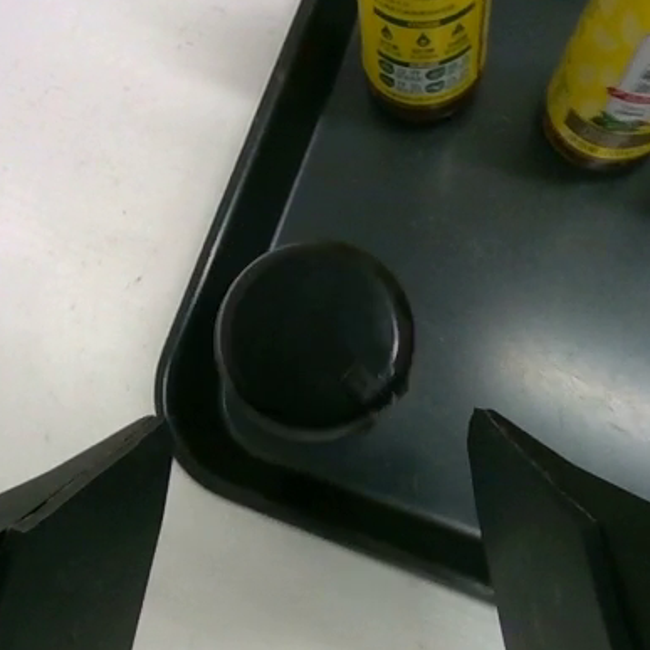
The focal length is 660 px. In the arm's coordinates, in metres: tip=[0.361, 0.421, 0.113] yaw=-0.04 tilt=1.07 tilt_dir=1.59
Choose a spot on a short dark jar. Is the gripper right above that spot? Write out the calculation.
Short dark jar: pixel (313, 338)
Spot straight below the gripper: (318, 429)
Error right in the image: about 0.002 m
Error up in the image: about 0.017 m
Image right, in the arm's axes = (cos(yaw), sin(yaw)) = (cos(-0.04), sin(-0.04)) = (0.999, -0.040)
Image up, in the arm's axes = (-sin(yaw), cos(yaw)) = (0.040, 0.999)
Move = error right * image right + error up * image up = 0.002 * (0.999, -0.040) + 0.017 * (0.040, 0.999) = (0.003, 0.017) m
Target = tip + move = (0.361, 0.421) + (0.003, 0.017) = (0.364, 0.438) m
Distance to move = sqrt(0.003^2 + 0.017^2) = 0.017 m
Lined up (within 0.02 m)? 0.017 < 0.02, so yes
